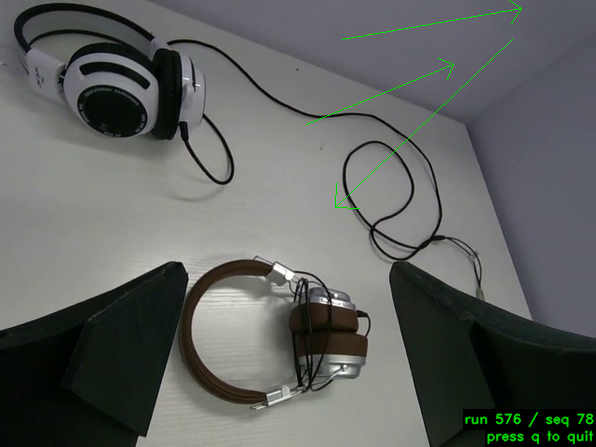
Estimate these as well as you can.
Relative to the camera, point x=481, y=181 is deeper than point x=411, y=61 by 11.5 cm.
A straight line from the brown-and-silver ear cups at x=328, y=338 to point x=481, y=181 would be 62.4 cm long.
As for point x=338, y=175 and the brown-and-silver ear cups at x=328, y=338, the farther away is point x=338, y=175.
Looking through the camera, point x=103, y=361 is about 8.8 cm away.
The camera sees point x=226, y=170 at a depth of 48.5 cm.
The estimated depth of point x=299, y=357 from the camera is 39.7 cm.
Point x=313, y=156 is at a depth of 57.8 cm.
